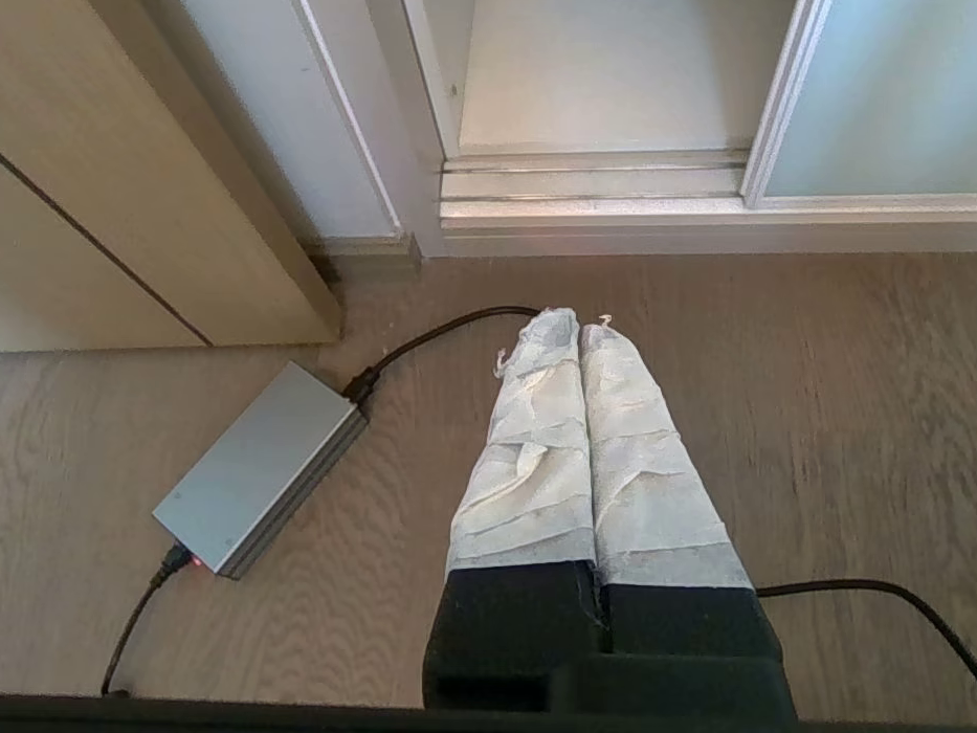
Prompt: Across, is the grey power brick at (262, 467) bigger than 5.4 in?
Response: No

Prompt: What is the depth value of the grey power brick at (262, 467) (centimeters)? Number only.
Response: 69.0

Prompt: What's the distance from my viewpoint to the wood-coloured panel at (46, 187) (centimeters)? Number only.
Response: 52.9

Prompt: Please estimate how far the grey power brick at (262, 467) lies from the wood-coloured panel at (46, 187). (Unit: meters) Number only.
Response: 0.311

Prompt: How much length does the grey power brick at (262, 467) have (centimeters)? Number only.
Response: 20.7

